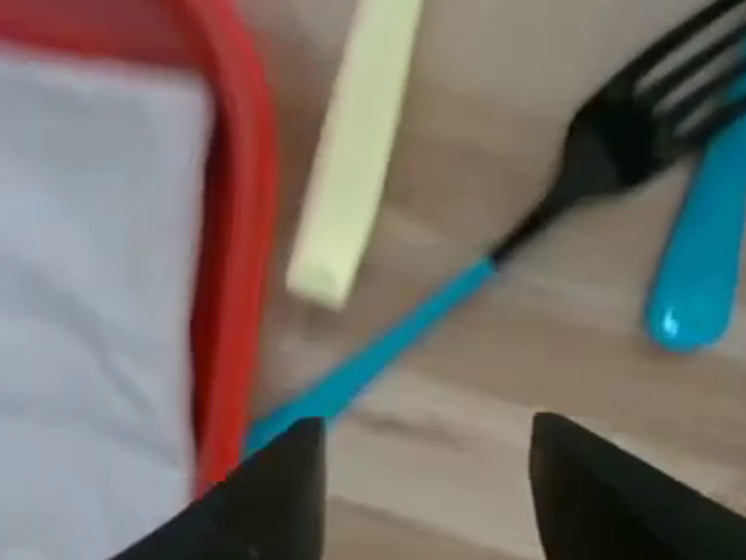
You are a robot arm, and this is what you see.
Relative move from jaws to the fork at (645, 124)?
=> Move 0.057m to the right, 0.047m up and 0.069m forward.
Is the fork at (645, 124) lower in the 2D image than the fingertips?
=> No.
